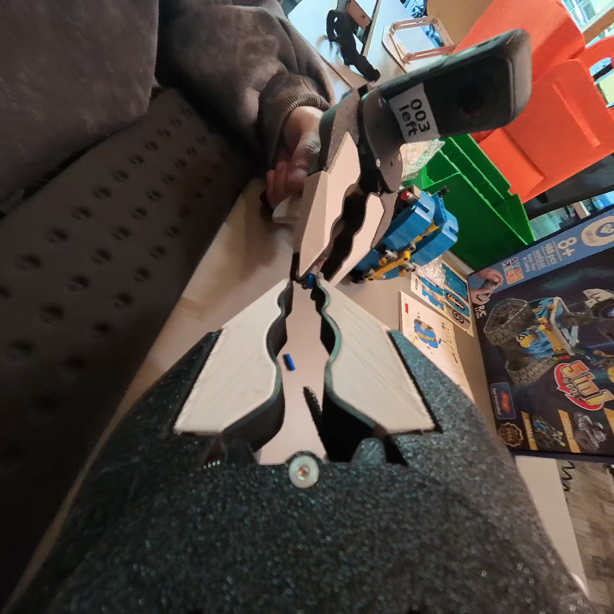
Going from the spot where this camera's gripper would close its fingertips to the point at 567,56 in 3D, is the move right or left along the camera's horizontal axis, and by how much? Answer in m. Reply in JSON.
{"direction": "right", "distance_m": 0.438}

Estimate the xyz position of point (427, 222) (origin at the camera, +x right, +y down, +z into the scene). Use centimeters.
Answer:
(11.0, -7.8, 23.5)

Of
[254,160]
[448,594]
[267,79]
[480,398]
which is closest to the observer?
[448,594]

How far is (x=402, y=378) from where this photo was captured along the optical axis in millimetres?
76

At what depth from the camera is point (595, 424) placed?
30.4 centimetres

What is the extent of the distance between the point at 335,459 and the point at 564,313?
15.33 inches

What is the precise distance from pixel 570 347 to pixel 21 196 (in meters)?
0.577

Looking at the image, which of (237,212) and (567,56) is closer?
(237,212)

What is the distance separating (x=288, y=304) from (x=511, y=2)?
900 millimetres

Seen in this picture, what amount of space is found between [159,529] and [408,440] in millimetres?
53

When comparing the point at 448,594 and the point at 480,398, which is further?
the point at 480,398

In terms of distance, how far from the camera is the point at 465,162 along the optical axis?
55.6 centimetres

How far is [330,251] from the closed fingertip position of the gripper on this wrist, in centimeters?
4.9

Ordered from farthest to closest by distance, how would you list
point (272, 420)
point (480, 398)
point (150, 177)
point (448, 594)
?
point (480, 398) → point (150, 177) → point (272, 420) → point (448, 594)

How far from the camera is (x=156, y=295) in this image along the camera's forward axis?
17.5 centimetres

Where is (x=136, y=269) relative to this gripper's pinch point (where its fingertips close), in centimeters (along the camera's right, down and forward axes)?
(-11.3, -1.0, 1.9)

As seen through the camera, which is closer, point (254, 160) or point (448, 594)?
point (448, 594)

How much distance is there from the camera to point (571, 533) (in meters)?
0.409

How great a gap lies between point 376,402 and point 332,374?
0.015 metres

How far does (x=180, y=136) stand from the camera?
22.6 cm

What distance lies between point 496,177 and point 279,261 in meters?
0.596

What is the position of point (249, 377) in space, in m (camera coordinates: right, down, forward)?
(-0.017, 0.021, 0.077)

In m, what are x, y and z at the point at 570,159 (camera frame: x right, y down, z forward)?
(0.554, -0.310, 0.540)

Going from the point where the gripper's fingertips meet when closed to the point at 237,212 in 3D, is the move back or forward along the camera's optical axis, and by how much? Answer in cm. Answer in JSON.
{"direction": "forward", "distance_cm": 10.8}

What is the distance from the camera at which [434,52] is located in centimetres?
79.5

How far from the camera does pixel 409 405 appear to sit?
2.70 inches

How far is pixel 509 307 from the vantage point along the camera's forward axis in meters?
0.435
